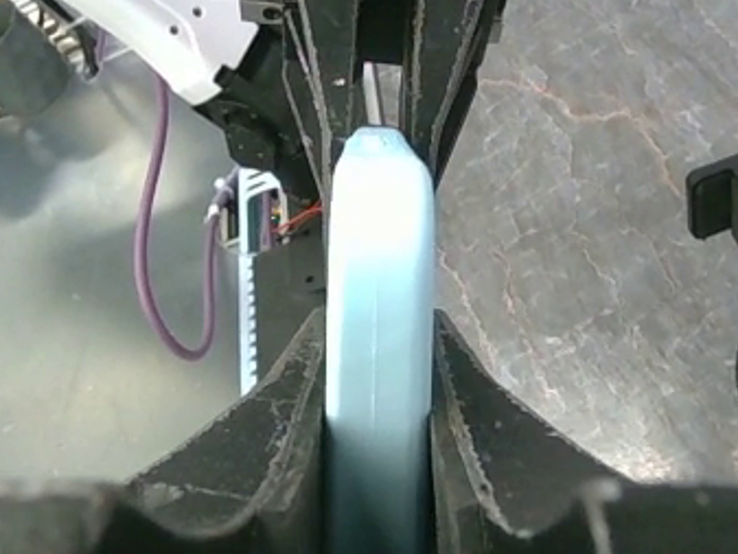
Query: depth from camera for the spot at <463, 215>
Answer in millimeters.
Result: Around 583 millimeters
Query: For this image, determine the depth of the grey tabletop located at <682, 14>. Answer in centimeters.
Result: Around 57.6 centimeters
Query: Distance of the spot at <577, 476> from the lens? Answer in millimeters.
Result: Around 81 millimeters
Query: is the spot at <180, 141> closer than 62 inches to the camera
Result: Yes
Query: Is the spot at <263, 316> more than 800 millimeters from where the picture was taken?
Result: No
